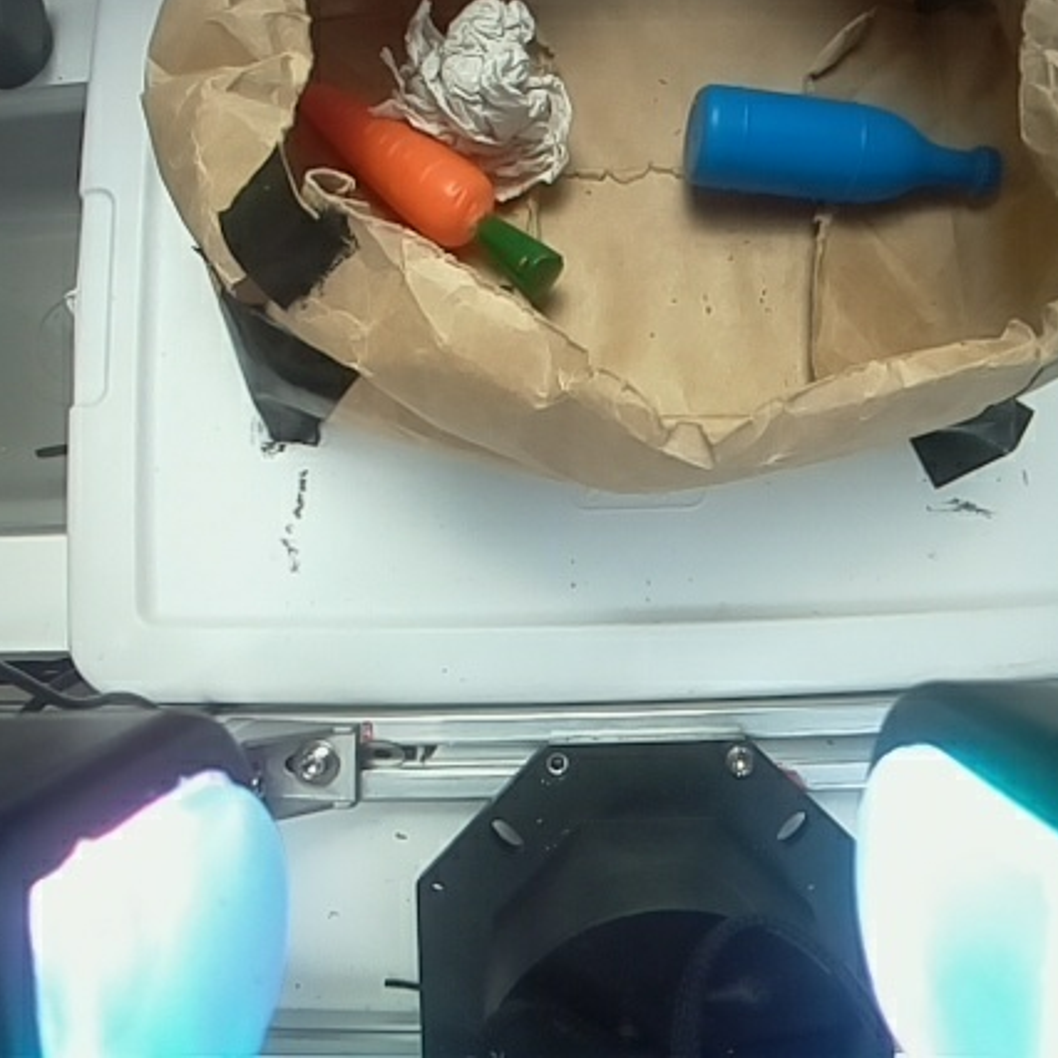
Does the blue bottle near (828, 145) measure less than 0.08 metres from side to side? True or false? True
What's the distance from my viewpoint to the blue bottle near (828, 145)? It's 26.8 centimetres away.
